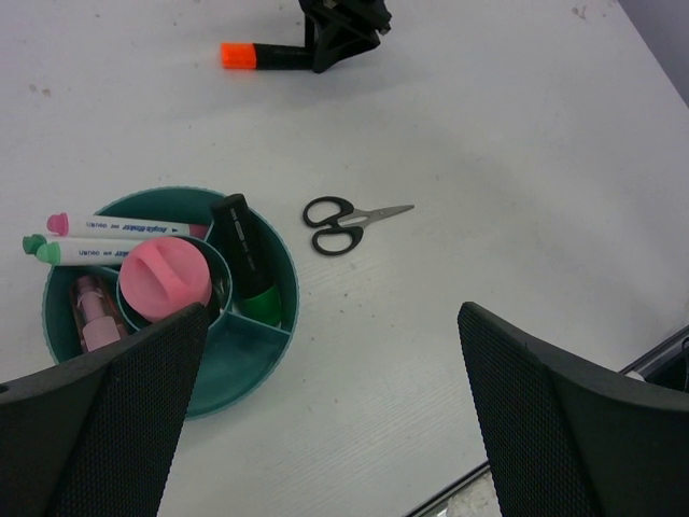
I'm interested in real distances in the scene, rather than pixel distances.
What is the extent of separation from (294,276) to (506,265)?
0.261 meters

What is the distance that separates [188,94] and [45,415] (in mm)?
396

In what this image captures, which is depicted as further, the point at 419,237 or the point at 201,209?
the point at 419,237

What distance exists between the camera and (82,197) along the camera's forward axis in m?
0.350

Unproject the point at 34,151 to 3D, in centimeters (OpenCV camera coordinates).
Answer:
(-26.7, -9.3, 35.1)

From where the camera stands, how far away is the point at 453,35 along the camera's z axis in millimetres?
528

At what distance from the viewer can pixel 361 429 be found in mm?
355

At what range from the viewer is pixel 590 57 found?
59.0cm

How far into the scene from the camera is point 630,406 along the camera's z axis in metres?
0.064

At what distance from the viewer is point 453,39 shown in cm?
52.6

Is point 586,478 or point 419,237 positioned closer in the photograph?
point 586,478

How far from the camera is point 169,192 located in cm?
27.8

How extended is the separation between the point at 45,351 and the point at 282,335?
0.189 metres

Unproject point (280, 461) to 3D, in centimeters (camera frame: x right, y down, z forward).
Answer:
(-5.6, 15.9, 33.1)

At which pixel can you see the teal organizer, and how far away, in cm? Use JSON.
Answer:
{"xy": [256, 350], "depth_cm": 33.1}

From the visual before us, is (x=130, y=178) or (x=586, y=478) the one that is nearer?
(x=586, y=478)

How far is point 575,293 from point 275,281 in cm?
33.8

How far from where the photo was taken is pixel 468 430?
380 mm
